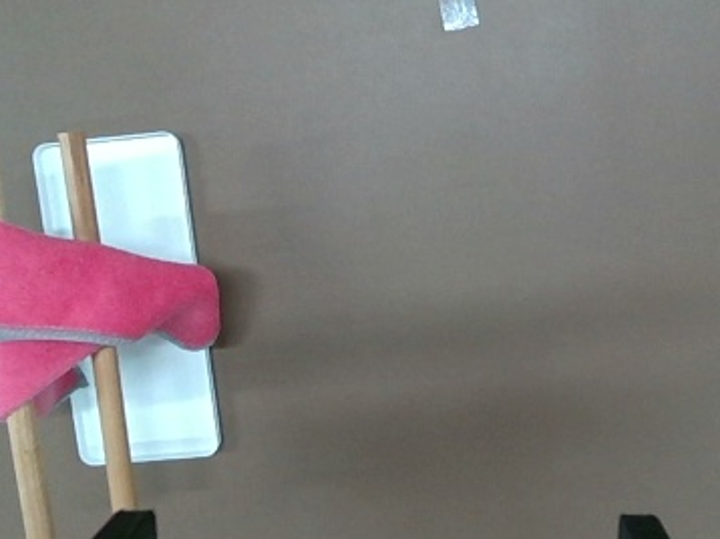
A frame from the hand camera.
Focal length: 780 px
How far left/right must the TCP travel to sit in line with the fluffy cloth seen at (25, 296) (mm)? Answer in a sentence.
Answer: In the left-right direction, the fluffy cloth seen at (25, 296) is displaced from the claw by 221 millimetres left.
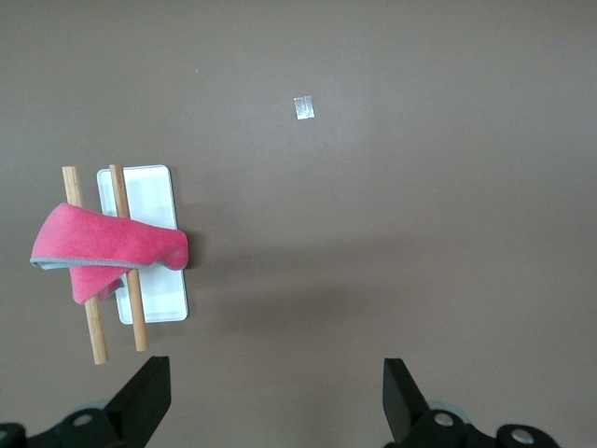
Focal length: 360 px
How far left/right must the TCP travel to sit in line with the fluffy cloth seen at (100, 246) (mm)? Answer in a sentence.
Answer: In the left-right direction, the fluffy cloth seen at (100, 246) is displaced from the claw by 222 millimetres left.
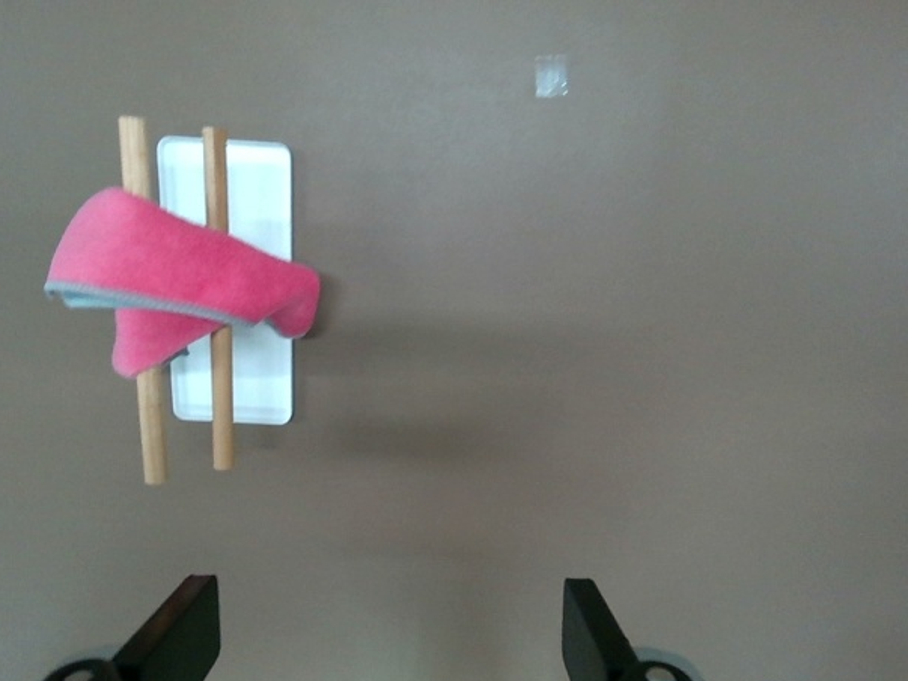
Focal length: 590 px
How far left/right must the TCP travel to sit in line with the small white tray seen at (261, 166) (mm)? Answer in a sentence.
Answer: In the left-right direction, the small white tray seen at (261, 166) is displaced from the claw by 129 millimetres left.
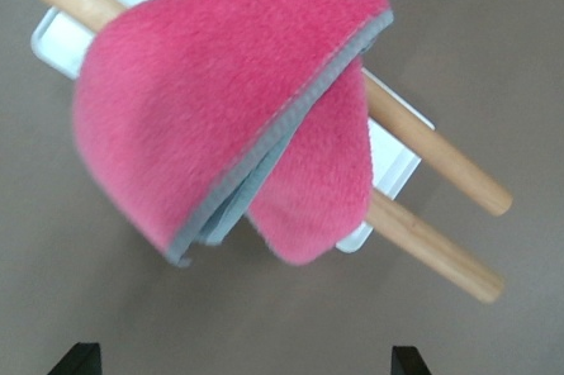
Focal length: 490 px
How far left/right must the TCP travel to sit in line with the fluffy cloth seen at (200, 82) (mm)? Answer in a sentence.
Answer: In the left-right direction, the fluffy cloth seen at (200, 82) is displaced from the claw by 15 millimetres left.
